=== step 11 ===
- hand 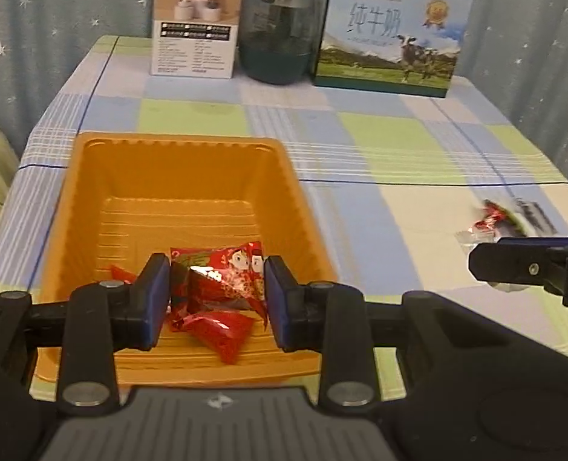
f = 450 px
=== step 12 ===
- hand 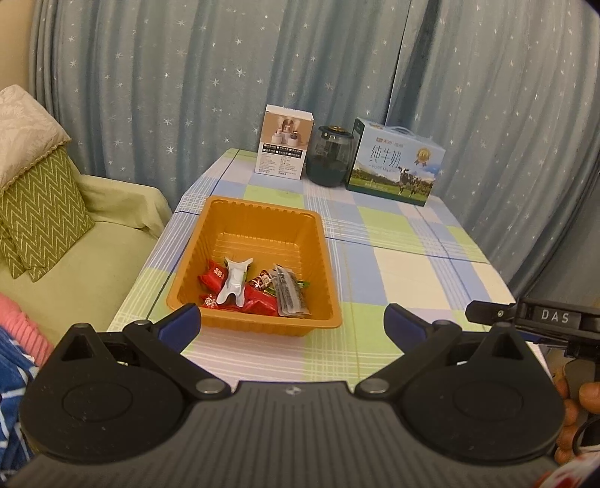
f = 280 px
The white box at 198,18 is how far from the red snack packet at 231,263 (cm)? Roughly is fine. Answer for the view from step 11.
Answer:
Best guess: 59 centimeters.
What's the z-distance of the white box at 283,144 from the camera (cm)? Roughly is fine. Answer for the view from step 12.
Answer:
I'd estimate 75 centimeters.
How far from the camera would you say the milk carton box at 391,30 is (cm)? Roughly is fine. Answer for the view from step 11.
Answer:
Roughly 70 centimeters.
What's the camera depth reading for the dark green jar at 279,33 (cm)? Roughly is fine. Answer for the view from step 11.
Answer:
Approximately 67 centimeters.
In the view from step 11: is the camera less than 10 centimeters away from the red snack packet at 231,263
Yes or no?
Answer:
No
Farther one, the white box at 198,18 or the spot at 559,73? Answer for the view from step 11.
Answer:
It's the spot at 559,73.
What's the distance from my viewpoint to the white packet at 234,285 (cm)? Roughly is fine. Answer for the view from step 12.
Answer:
Around 40 centimeters.
